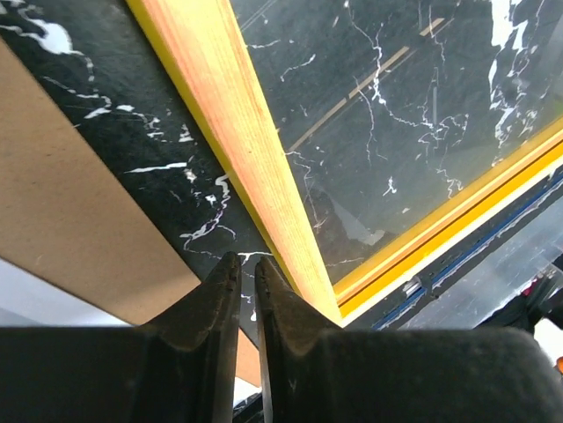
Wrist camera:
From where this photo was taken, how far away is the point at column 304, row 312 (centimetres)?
The camera is 8.9 centimetres from the point at column 304, row 312.
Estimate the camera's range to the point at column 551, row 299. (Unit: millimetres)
Close to 956 millimetres.
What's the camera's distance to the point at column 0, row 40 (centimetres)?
It's 7.0 centimetres away.
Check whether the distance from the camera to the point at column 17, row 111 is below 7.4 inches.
Yes
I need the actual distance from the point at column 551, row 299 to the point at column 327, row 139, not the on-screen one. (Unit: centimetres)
Just about 105.3 centimetres.
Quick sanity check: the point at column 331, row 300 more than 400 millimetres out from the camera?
No
